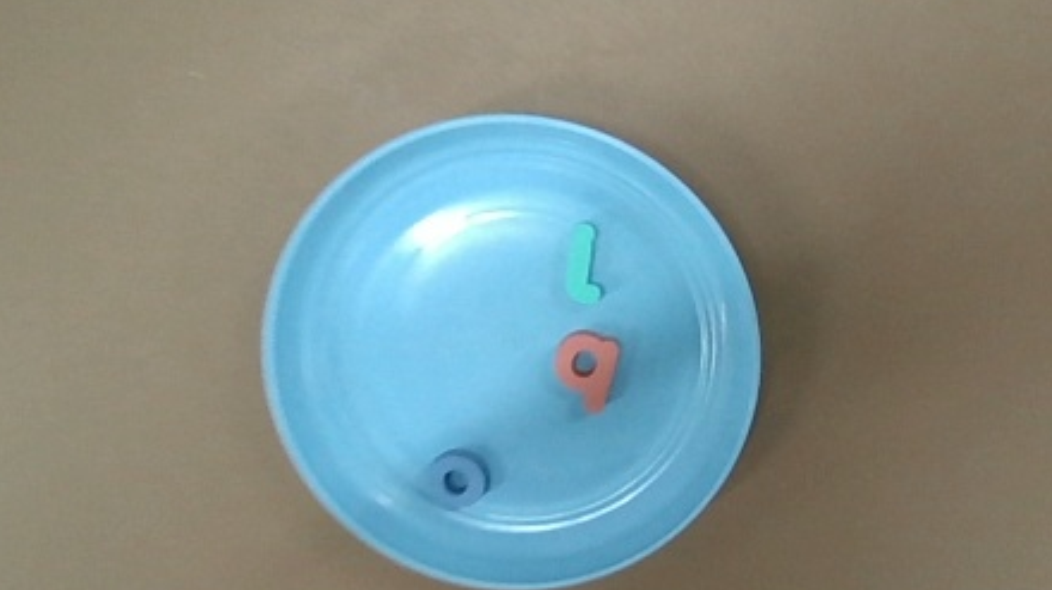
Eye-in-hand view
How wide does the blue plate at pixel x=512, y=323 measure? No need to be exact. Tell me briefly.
Side to side, the width of the blue plate at pixel x=512, y=323 is about 0.20 m.
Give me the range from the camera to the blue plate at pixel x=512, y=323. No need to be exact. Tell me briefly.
The distance between the lens and the blue plate at pixel x=512, y=323 is 0.38 m.
